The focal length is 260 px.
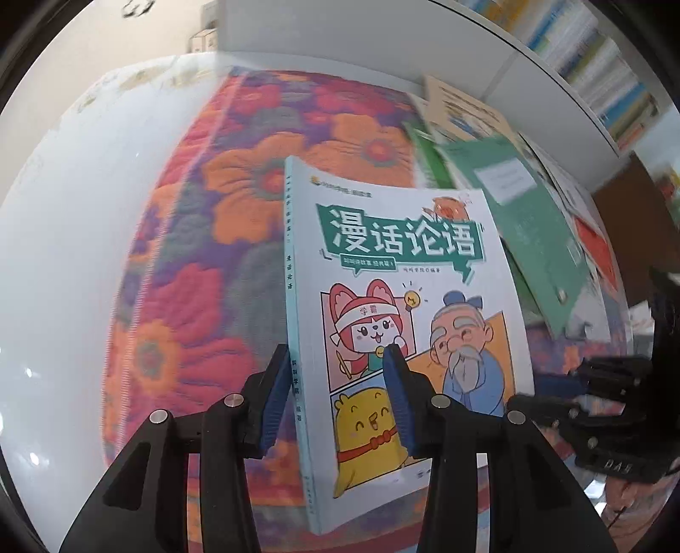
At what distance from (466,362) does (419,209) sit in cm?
10.6

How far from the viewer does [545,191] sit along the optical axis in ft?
0.763

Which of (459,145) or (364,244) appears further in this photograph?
(459,145)

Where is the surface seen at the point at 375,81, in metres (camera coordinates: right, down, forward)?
(0.057, -0.302, 0.302)

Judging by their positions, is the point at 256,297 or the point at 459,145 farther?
the point at 459,145

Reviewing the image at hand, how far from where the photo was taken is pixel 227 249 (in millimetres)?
149

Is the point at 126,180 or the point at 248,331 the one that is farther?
the point at 126,180

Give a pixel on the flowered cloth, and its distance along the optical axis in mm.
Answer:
[191,297], 134 mm

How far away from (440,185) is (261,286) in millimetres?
165

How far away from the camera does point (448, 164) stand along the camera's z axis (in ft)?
0.702

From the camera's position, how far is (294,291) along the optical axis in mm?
123

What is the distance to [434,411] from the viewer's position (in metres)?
0.068

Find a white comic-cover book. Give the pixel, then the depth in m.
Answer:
(404, 297), 0.145 m

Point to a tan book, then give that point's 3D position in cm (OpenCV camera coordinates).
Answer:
(463, 111), at (18.1, -24.8, 28.4)

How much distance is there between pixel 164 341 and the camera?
0.396ft

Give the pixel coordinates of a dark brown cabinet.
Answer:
(638, 212)

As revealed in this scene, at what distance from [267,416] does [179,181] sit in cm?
17.5

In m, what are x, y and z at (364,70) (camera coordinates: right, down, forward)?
(0.043, -0.339, 0.314)

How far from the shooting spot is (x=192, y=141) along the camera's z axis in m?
0.176

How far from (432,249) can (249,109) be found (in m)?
0.209

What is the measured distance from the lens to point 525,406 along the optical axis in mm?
123

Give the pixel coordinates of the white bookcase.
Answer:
[340,38]
